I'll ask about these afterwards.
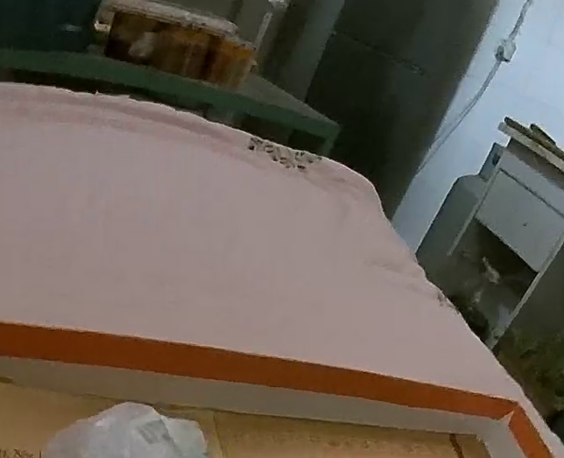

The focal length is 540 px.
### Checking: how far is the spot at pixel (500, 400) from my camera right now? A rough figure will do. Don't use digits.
twenty-eight centimetres

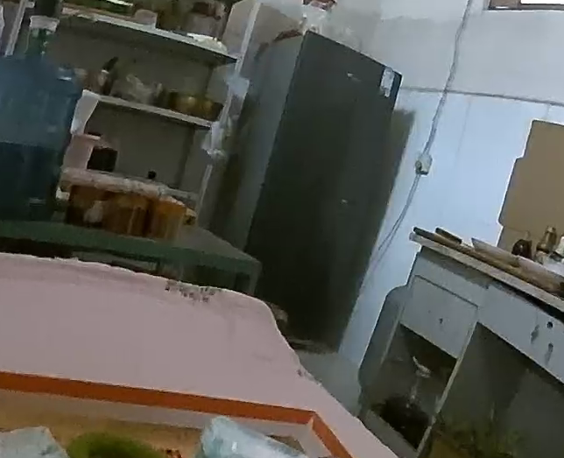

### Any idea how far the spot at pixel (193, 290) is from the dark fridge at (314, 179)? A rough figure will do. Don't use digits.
one hundred seventy-four centimetres

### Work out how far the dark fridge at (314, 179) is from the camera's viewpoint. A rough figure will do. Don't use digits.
two hundred fifty-three centimetres

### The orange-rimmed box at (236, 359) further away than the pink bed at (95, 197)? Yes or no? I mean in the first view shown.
no

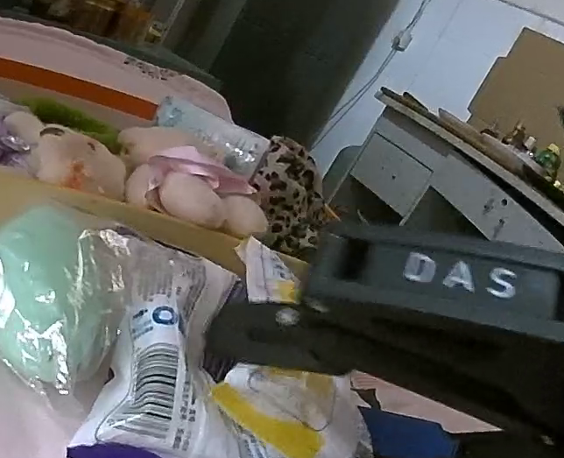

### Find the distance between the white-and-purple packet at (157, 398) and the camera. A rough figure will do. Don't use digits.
thirteen centimetres

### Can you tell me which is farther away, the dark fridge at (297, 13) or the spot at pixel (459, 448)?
the dark fridge at (297, 13)

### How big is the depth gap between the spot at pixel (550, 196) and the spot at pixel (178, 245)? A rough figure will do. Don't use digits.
one hundred three centimetres

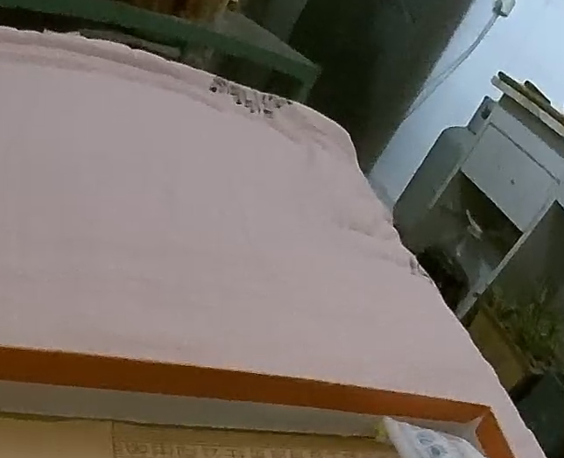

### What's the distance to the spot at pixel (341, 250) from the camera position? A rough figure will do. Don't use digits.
forty centimetres

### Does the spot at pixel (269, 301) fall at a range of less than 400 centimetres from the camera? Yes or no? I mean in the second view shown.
yes

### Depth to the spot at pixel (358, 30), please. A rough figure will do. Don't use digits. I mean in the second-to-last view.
two hundred fifty-seven centimetres

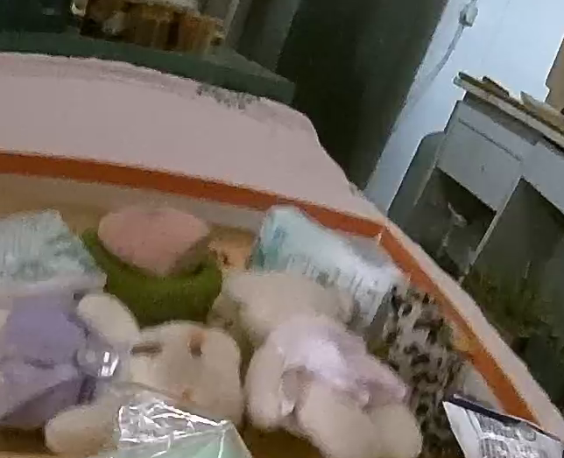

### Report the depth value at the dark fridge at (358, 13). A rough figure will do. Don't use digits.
two hundred twenty-eight centimetres

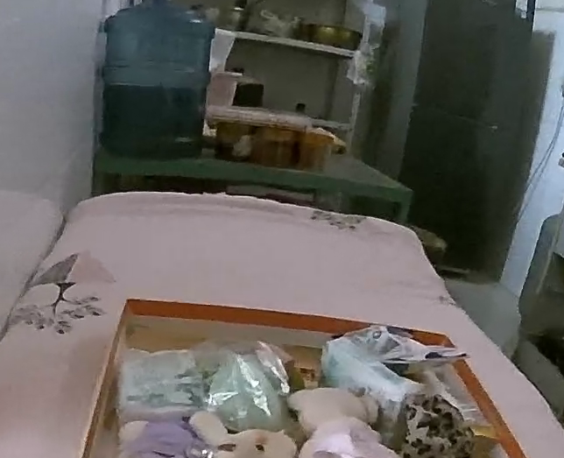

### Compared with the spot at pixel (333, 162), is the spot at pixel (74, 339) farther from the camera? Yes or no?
no

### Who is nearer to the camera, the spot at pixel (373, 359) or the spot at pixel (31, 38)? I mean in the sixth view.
the spot at pixel (373, 359)

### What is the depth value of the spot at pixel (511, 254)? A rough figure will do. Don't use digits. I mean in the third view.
nine centimetres

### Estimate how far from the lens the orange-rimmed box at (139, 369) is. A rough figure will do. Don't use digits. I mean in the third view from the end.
sixteen centimetres

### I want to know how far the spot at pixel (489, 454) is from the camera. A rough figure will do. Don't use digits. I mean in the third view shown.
sixteen centimetres

